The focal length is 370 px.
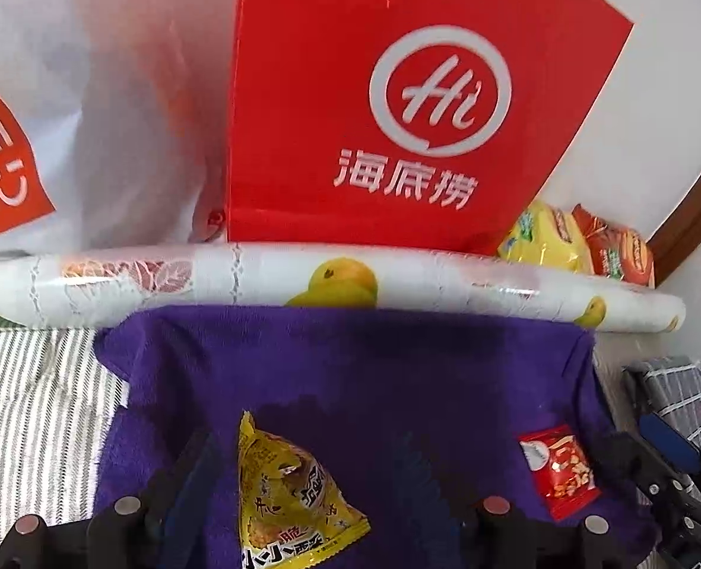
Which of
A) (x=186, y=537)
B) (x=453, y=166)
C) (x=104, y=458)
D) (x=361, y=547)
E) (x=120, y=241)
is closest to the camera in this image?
(x=186, y=537)

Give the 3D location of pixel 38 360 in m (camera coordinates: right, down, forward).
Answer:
(-0.201, 0.041, 0.169)

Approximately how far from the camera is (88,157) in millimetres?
142

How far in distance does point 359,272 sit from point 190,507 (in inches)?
6.11

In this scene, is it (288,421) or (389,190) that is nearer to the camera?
(288,421)

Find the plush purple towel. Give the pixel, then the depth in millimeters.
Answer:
(377, 380), 222 millimeters

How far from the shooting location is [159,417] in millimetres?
143

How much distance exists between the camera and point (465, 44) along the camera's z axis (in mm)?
156

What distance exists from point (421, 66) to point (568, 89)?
3.97 inches

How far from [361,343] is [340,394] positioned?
0.109ft

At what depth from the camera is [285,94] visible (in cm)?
17.2

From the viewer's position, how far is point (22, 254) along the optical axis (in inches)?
6.04

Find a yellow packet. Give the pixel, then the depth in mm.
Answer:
[291,507], 121 mm

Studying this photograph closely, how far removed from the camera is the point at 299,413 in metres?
0.20

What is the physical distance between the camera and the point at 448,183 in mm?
233

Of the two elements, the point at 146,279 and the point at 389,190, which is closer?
the point at 146,279

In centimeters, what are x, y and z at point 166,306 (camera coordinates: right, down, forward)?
(-9.8, 1.0, 17.8)

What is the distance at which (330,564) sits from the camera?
0.14 metres

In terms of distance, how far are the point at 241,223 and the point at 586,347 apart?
0.29 metres
